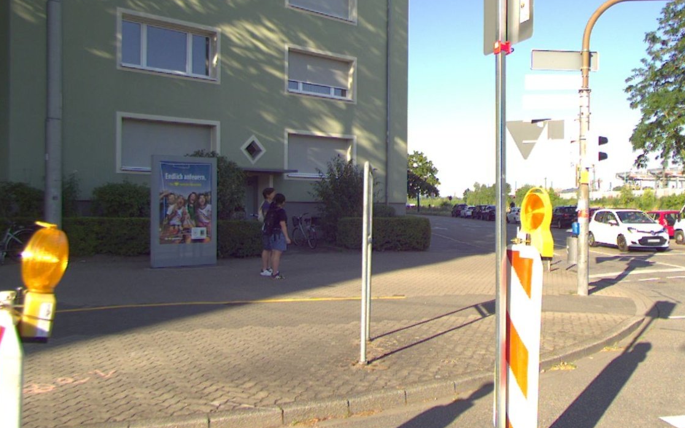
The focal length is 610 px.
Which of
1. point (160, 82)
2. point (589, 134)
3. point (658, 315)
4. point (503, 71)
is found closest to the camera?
point (503, 71)

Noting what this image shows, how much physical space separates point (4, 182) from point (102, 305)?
286 inches

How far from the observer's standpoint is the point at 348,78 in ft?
76.9

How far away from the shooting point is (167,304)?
29.0ft

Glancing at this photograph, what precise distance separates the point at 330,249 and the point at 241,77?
249 inches

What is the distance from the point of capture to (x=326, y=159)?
902 inches

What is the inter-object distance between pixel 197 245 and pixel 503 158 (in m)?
11.4

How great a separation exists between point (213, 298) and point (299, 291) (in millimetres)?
1454

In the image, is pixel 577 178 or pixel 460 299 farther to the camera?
pixel 577 178

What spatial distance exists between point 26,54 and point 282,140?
25.8 ft

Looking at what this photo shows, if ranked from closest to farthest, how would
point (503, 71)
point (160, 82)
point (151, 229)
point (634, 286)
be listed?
point (503, 71)
point (634, 286)
point (151, 229)
point (160, 82)

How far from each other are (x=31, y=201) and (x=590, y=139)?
12073 mm

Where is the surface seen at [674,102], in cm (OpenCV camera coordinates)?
(1877, -607, 3285)

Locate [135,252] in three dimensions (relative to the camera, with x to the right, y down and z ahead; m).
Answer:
(-4.91, 0.89, 15.17)

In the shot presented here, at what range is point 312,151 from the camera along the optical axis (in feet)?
74.0

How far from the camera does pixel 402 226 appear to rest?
1994cm

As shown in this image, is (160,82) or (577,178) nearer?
(577,178)

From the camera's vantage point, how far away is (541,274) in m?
13.8

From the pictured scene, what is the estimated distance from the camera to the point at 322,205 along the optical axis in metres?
22.5

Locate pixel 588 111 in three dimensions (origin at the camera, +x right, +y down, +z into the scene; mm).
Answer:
(4454, -1782, 10617)

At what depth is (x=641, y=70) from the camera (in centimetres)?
3773

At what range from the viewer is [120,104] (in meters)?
18.2

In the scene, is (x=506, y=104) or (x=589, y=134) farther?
(x=589, y=134)
